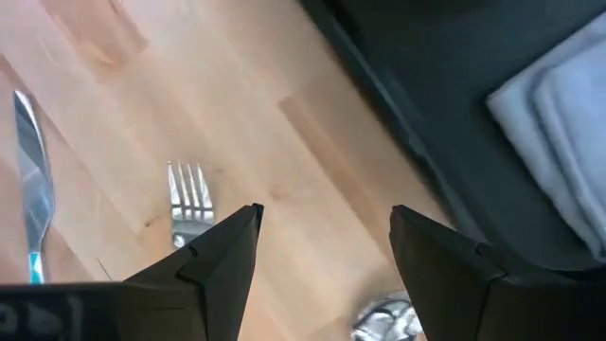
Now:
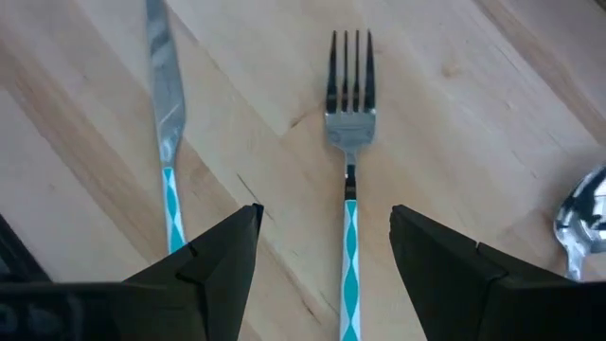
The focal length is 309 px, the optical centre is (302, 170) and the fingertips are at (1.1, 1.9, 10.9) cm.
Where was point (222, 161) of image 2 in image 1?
[86, 248]
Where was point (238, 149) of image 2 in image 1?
[99, 239]
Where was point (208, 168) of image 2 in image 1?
[74, 253]
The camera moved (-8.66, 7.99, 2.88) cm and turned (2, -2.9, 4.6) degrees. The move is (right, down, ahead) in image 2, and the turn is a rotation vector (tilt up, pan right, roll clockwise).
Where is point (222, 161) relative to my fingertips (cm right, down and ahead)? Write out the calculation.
In image 1: (86, 248)
Lens distortion: small
With the camera's turn undone = (86, 248) rotated by (-2, 2.9, -4.6) degrees = (114, 273)
Shift in y = 273 − 161 = 112 px
Pixels from centre = 273 − 170 = 103 px
Depth = (focal length × move down − pixels from centre × move ahead) ÷ shift = (309 × 7.99 − 103 × 2.88) ÷ 112 = (2468.91 − 296.64) ÷ 112 = 2172.27 ÷ 112 = 19.4 cm
Right of the camera = (x − centre x) × depth ÷ focal length = (222 − 302) × 19.4 ÷ 309 = -5.0 cm
Down from the camera = (y − centre y) × depth ÷ focal length = (161 − 170) × 19.4 ÷ 309 = -0.6 cm
Offset = (right, down, depth) − fingertips = (-5.0, -0.6, 19.4) − (1.1, 1.9, 10.9) = (-6.1, -2.5, 8.5) cm
Between the fingers? no
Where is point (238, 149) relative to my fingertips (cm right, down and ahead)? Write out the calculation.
In image 1: (99, 239)
Lens distortion: small
With the camera's turn undone = (99, 239) rotated by (-2, 2.9, -4.6) degrees = (125, 263)
Shift in y = 263 − 149 = 114 px
Pixels from centre = 263 − 170 = 93 px
Depth = (focal length × move down − pixels from centre × move ahead) ÷ shift = (309 × 7.99 − 93 × 2.88) ÷ 114 = (2468.91 − 267.84) ÷ 114 = 2201.07 ÷ 114 = 19.3 cm
Right of the camera = (x − centre x) × depth ÷ focal length = (238 − 302) × 19.3 ÷ 309 = -4.0 cm
Down from the camera = (y − centre y) × depth ÷ focal length = (149 − 170) × 19.3 ÷ 309 = -1.3 cm
Offset = (right, down, depth) − fingertips = (-4.0, -1.3, 19.3) − (1.1, 1.9, 10.9) = (-5.1, -3.2, 8.4) cm
Between the fingers? no
